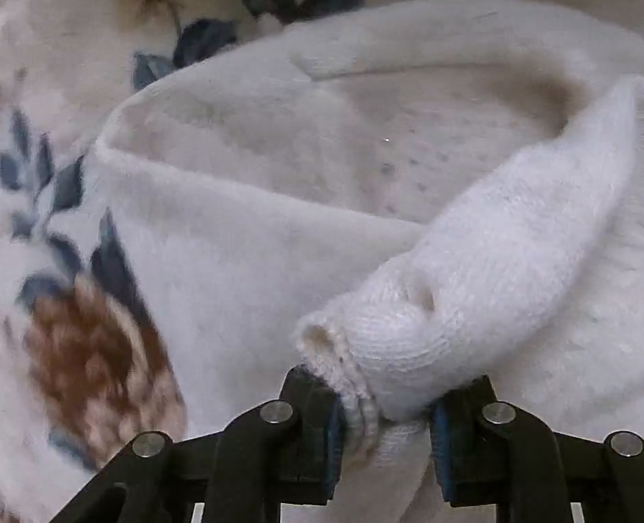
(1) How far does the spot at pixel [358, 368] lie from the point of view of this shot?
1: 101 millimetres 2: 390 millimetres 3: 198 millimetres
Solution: 1: 101 millimetres
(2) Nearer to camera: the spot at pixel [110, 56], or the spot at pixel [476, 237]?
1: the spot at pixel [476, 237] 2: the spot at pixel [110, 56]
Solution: 1: the spot at pixel [476, 237]
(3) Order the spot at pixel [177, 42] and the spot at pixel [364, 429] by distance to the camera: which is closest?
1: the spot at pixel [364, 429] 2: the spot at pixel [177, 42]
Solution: 1: the spot at pixel [364, 429]
